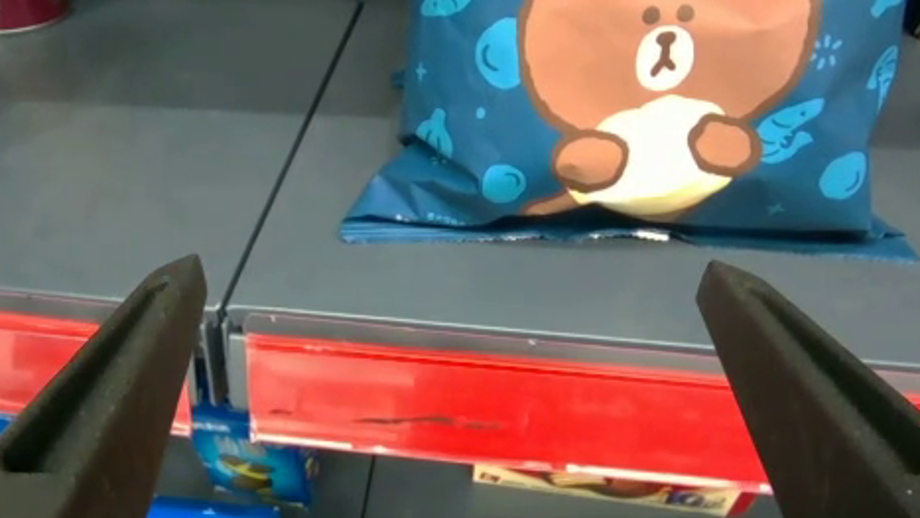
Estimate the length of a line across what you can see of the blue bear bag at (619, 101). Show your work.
Real size ≈ 15.9 cm
Endpoints: (404, 101), (883, 101)
Size in pixels = 883 − 404 = 479 px
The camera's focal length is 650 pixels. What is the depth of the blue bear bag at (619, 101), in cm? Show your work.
Distance = focal length × real size / size in pixels = 650 × 15.9 / 479 = 21.6 cm
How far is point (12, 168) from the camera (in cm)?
28.9
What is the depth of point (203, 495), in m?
0.599
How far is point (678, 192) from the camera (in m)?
0.217
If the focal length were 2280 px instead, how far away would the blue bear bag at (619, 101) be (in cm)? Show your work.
Distance = focal length × real size / size in pixels = 2280 × 15.9 / 479 = 75.7 cm
